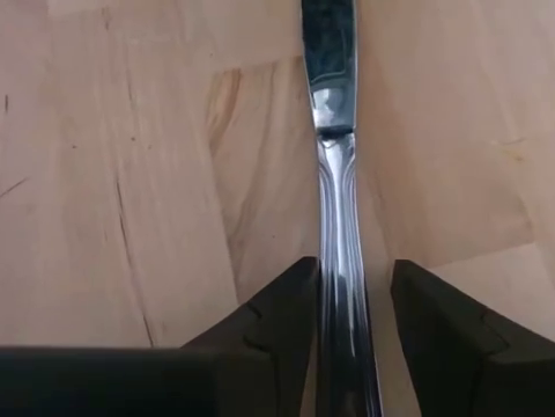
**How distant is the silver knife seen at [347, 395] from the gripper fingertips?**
approximately 3.2 cm

